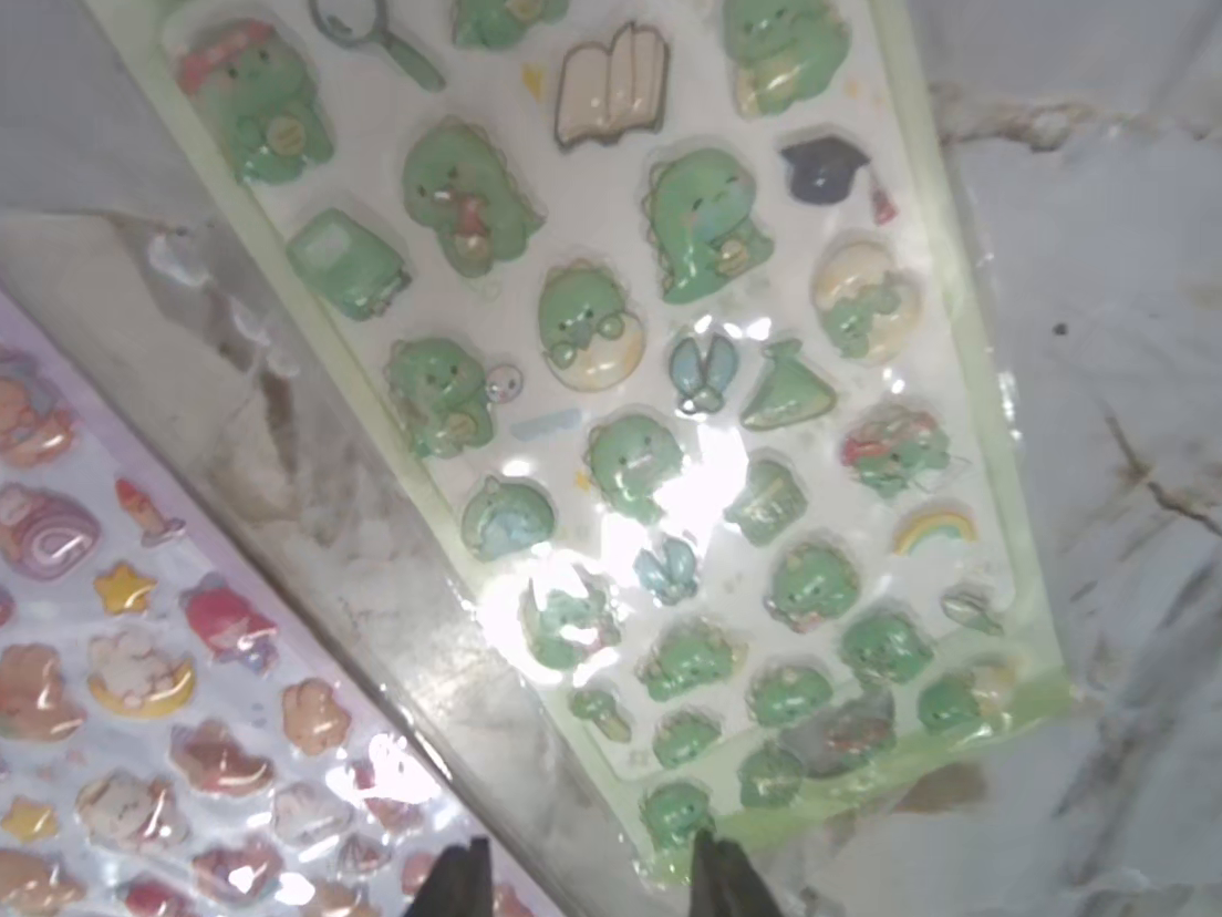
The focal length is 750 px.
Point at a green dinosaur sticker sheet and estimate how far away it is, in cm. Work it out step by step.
Pixel: (546, 112)
Opposite edges: (343, 388), (909, 29)
Apparent span = √((909 - 343)² + (388 - 29)²) = 670 px
Actual span ≈ 9.4 cm
Depth = focal length × actual span / apparent span = 750 × 9.4 / 670 = 10.5 cm
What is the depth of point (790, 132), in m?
0.107
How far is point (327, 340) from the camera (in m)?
0.111
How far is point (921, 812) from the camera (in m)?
0.167
